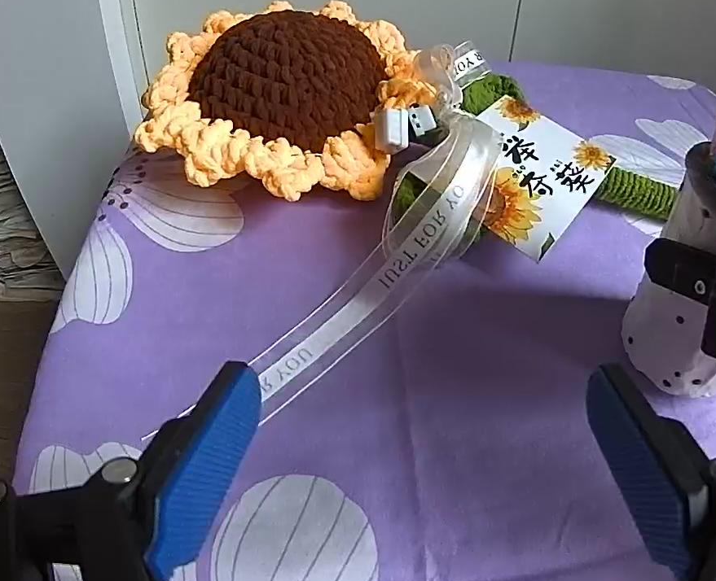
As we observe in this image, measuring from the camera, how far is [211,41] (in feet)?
1.094

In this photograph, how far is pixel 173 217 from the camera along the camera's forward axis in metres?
0.295

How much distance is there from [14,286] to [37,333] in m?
0.133

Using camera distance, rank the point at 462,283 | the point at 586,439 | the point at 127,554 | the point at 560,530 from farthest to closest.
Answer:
the point at 462,283
the point at 586,439
the point at 560,530
the point at 127,554

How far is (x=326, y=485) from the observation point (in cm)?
18.9

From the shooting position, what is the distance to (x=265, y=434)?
204 mm

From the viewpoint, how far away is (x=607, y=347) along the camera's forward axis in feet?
0.748

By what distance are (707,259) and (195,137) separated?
10.21 inches

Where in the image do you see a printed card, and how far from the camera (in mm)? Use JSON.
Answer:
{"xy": [542, 177], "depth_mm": 274}

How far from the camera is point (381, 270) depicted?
0.246m

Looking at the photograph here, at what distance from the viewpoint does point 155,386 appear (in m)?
0.218

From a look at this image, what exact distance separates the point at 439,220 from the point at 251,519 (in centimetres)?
15.9

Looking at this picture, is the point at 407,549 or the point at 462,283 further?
the point at 462,283

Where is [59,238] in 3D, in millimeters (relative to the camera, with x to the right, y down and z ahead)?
(-516, -72, 745)

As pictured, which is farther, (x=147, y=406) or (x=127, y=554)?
(x=147, y=406)

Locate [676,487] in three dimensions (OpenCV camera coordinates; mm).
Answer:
(51, 35, 66)

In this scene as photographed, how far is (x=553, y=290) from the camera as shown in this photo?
25.3 centimetres

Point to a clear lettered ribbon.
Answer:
(394,266)

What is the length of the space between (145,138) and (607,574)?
322 millimetres
